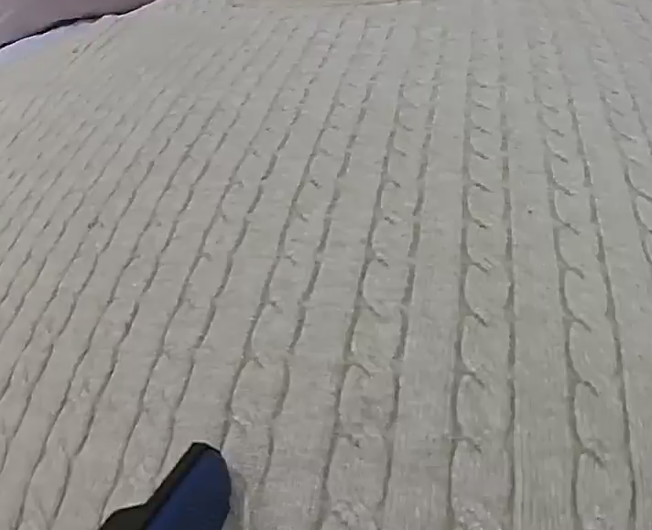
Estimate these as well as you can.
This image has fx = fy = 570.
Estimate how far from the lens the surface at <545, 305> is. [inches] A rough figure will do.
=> 5
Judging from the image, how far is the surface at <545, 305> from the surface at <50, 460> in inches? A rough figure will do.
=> 5
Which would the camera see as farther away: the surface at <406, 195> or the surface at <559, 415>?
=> surface at <406, 195>
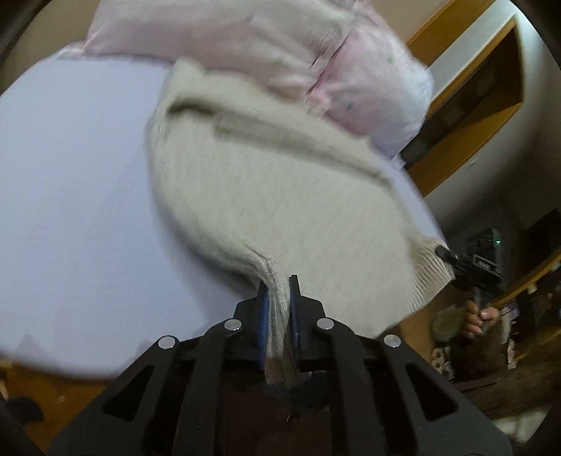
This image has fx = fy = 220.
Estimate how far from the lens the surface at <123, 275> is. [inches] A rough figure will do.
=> 4
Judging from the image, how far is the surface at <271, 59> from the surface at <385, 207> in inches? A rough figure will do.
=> 14
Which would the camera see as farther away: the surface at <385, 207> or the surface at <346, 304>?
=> surface at <385, 207>
